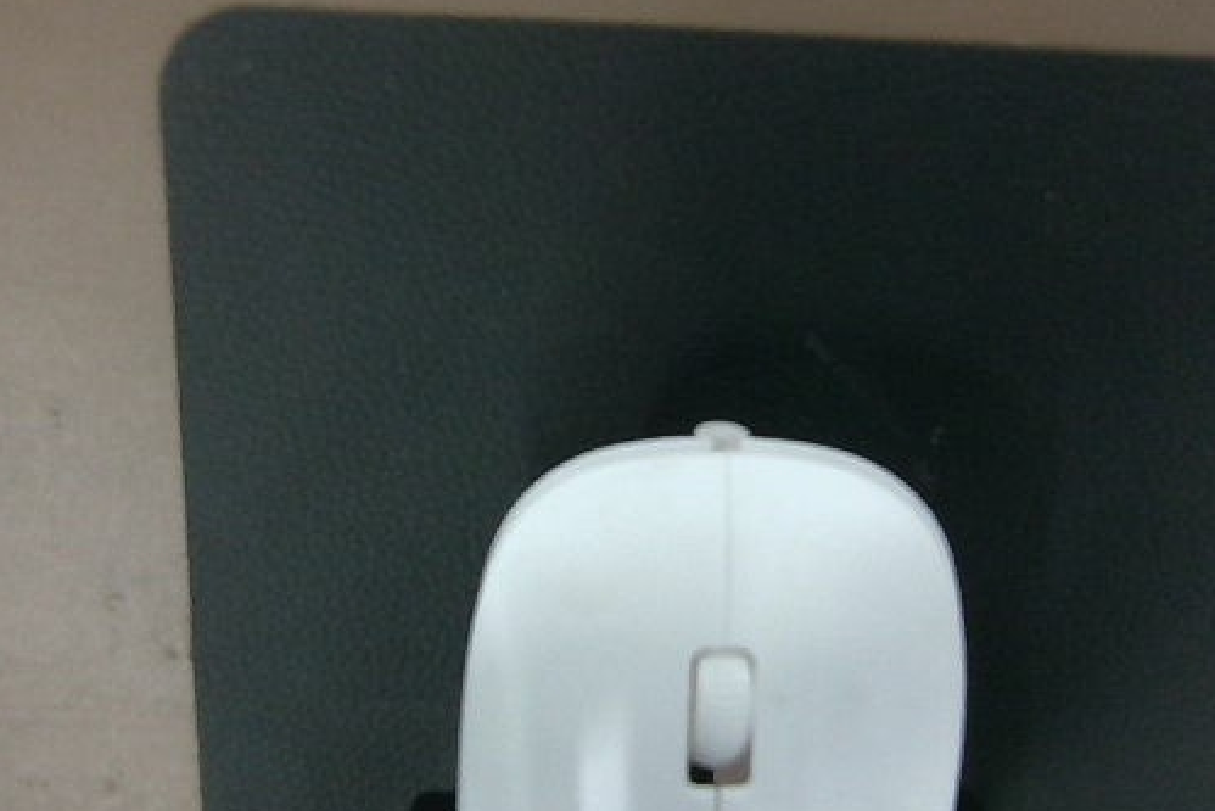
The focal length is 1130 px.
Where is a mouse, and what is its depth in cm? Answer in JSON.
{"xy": [709, 722], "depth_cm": 13.1}
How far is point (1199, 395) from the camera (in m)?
0.148
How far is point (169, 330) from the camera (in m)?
0.147
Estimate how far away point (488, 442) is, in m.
0.150
